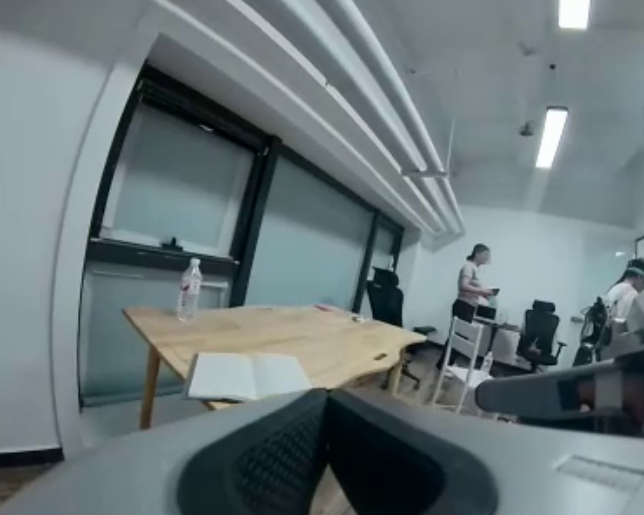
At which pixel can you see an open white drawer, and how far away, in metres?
Not in frame
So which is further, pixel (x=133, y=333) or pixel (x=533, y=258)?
Pixel (x=533, y=258)
